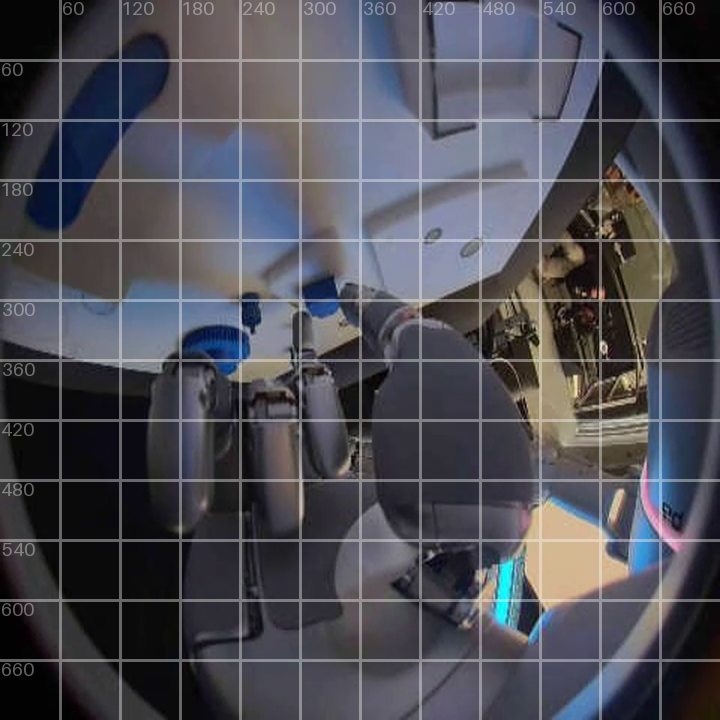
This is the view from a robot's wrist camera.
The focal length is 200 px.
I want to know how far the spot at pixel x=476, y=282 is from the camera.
243 mm
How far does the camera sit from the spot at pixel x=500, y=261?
194 mm
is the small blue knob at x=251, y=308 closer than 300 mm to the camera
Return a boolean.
true
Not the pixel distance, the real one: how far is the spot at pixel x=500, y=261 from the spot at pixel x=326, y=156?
225 mm
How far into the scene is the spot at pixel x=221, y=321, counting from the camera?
135 mm
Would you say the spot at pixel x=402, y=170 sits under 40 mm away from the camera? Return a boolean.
false
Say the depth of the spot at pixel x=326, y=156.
68 mm
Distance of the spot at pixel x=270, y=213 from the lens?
82 mm
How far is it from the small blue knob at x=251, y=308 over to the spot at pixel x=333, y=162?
89 mm
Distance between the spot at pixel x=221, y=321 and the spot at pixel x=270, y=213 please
89 mm
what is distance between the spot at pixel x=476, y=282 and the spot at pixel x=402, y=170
216 mm
